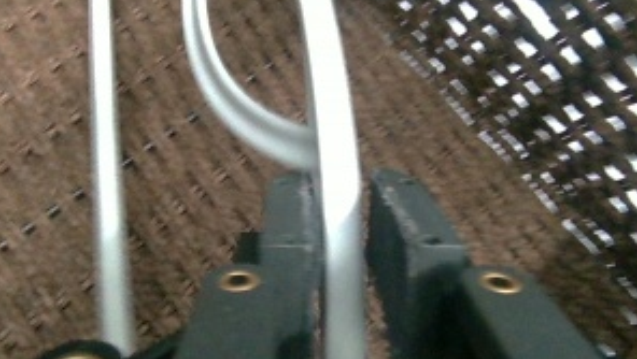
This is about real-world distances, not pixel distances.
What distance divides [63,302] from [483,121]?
0.187 m

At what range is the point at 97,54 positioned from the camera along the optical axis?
19.2 cm

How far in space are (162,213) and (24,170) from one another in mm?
57

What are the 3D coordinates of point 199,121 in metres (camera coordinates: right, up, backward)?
(-0.050, 0.024, -0.194)

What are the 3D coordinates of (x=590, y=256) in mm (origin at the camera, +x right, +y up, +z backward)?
(116, -33, -204)

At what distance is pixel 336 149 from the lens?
9.9 centimetres

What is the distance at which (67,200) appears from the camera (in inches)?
6.98

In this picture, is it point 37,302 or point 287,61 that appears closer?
point 37,302

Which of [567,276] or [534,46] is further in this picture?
[567,276]

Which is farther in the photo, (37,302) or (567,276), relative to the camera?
(567,276)

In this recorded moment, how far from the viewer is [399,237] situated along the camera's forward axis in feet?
0.264

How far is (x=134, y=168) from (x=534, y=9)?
158 millimetres

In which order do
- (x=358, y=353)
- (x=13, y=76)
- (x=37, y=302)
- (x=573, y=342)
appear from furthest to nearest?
(x=13, y=76)
(x=37, y=302)
(x=358, y=353)
(x=573, y=342)

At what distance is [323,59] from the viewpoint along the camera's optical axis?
108 mm

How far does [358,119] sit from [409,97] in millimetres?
26

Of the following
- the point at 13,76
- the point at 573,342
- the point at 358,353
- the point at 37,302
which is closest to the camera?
the point at 573,342

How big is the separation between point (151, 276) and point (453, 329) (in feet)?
0.434

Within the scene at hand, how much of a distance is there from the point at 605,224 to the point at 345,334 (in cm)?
15.8

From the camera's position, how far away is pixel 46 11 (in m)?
0.199

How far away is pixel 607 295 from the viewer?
0.200 metres

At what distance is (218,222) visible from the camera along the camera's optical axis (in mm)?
184

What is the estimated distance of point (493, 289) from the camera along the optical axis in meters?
0.069

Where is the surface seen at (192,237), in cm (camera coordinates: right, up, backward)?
(-4.9, -2.3, -18.1)
